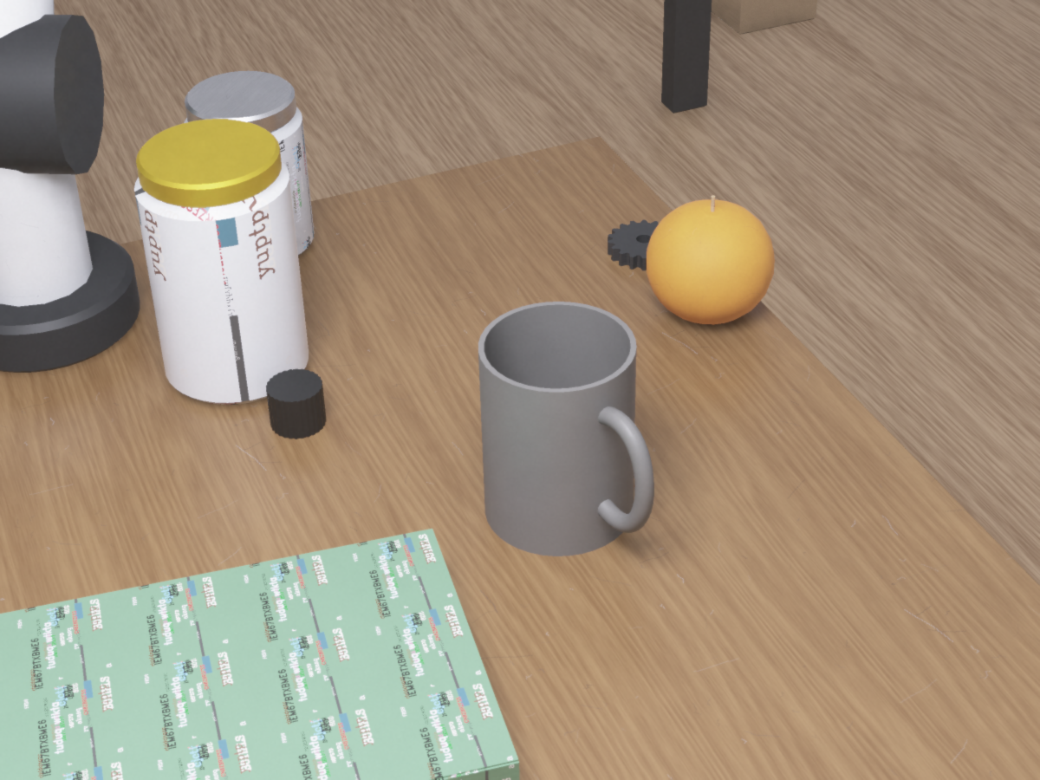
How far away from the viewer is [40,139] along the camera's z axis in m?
1.02

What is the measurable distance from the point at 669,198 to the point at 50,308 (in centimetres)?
199.4

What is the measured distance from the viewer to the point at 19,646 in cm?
87.0

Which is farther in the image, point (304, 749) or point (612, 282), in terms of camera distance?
point (612, 282)

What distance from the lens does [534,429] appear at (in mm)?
916

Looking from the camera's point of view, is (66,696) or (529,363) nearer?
(66,696)

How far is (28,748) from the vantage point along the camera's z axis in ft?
2.68

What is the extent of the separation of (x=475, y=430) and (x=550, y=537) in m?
0.12

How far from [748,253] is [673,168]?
201.9cm

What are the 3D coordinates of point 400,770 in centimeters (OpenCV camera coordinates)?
(-5.3, 16.9, 80.2)

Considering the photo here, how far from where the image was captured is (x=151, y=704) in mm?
837

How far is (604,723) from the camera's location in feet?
2.84

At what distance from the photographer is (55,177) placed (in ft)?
3.53

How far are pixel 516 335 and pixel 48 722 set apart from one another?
31.4cm

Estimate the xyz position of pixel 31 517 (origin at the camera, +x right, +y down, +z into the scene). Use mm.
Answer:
(-271, 71, 999)

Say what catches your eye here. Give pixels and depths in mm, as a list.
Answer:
- cap (295, 403): 1037 mm
- jar (221, 258): 1013 mm

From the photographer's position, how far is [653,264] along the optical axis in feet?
3.65
